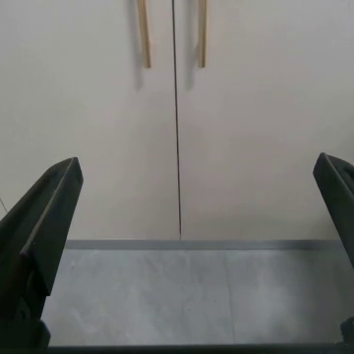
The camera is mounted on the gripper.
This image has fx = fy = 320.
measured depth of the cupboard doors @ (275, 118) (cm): 53
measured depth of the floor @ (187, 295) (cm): 75
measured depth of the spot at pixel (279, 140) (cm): 56
